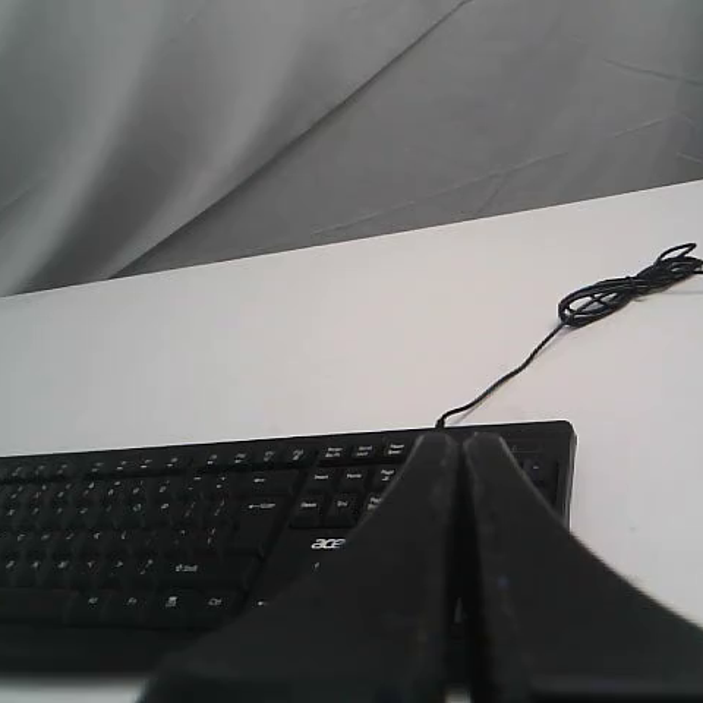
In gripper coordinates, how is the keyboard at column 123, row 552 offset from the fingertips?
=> 17.3 cm to the left, 17.8 cm down, 22.2 cm forward
